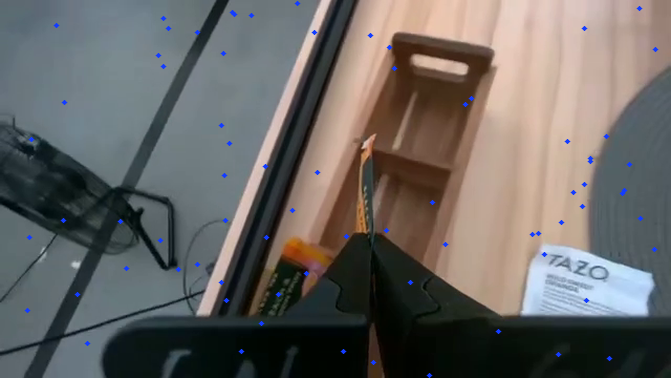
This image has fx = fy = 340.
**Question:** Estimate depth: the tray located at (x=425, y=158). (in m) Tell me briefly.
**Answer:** Its depth is about 0.22 m.

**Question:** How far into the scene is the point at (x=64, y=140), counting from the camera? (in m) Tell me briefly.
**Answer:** About 1.48 m.

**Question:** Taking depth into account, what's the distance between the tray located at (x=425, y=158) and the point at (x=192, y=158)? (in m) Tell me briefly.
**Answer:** ~1.27 m

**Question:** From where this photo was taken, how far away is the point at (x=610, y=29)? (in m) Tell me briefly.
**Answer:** 0.27 m or so.

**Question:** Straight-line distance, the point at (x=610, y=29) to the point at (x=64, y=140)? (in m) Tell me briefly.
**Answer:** Just about 1.87 m.

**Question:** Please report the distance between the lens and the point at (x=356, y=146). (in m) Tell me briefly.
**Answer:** I'd estimate 0.23 m.

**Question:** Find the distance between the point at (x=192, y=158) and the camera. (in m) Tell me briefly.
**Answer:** 1.32 m, roughly.

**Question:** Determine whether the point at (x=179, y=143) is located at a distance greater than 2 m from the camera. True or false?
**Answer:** False.

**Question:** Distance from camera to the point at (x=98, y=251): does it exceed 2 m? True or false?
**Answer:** False.

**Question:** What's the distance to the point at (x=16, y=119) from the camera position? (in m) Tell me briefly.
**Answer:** I'd say 1.58 m.

